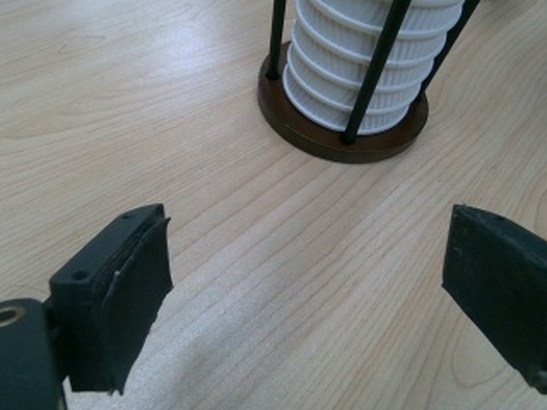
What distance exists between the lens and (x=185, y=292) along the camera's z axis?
16.0 centimetres

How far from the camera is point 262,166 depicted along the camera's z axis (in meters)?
0.203

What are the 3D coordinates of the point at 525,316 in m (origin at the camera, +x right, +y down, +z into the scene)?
(0.049, 0.022, 0.073)

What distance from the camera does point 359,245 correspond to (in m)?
0.185

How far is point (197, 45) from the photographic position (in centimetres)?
25.4

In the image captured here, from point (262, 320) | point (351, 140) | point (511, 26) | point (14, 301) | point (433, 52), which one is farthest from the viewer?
point (511, 26)

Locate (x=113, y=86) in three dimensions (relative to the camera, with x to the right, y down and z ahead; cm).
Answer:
(-9.7, -7.2, 22.3)

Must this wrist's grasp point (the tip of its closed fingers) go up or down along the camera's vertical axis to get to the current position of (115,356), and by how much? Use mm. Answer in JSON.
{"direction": "down", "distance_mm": 21}

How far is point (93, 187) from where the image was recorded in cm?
18.3

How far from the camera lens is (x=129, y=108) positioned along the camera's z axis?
214mm

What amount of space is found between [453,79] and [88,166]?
9.92 inches

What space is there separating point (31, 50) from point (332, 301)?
237 millimetres

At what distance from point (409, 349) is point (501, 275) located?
0.306 feet

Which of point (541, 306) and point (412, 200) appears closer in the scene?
point (541, 306)

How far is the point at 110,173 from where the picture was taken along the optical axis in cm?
18.8

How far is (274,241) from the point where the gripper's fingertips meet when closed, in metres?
0.067

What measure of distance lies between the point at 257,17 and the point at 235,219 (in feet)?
0.587

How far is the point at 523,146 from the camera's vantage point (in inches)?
9.50

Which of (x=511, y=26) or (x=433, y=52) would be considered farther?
(x=511, y=26)

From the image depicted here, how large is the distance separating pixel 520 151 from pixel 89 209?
0.841 ft

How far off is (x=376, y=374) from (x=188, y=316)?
8.1 centimetres

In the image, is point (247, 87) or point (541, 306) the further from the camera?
point (247, 87)

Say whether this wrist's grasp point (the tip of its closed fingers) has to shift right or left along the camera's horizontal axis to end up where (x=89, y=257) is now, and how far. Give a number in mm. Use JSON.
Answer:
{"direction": "left", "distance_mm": 43}

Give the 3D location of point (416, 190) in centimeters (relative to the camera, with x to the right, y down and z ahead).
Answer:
(8.0, -0.8, 20.8)

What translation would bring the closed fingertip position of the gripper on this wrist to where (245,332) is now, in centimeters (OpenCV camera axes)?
(-1.9, 4.6, 4.1)

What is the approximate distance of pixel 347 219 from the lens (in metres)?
0.192

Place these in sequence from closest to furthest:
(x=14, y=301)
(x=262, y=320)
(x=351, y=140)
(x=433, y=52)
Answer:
(x=14, y=301)
(x=262, y=320)
(x=433, y=52)
(x=351, y=140)
